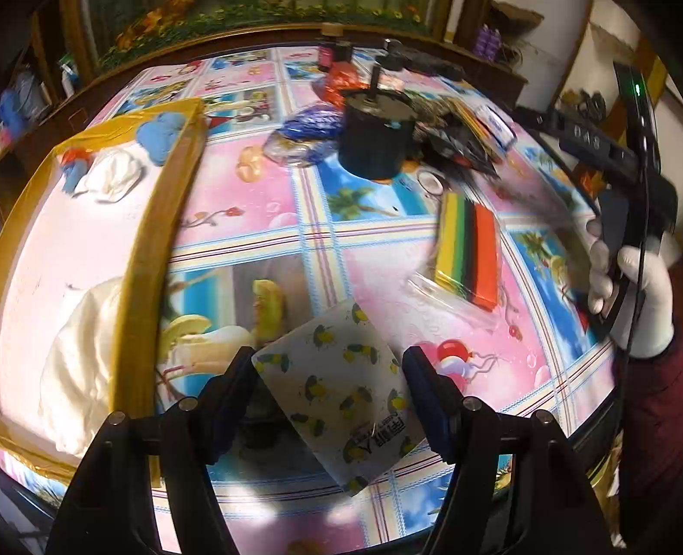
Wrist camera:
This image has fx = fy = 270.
Which is closer: the spot at <199, 292>, the bright tablecloth near <257, 205>? The spot at <199, 292>.
Which is closer: the spot at <510, 101>, the black cylinder near <373, 136>? The black cylinder near <373, 136>.
Which is closer: the spot at <237, 145>, the spot at <247, 267>? The spot at <247, 267>.
Which is closer: the spot at <463, 253>, the spot at <151, 213>? The spot at <151, 213>.
From the camera, how far is the spot at <304, 255>? 16.0 cm.
how far between the black cylinder near <373, 136> and the bright tablecloth near <257, 205> 9.3 cm.
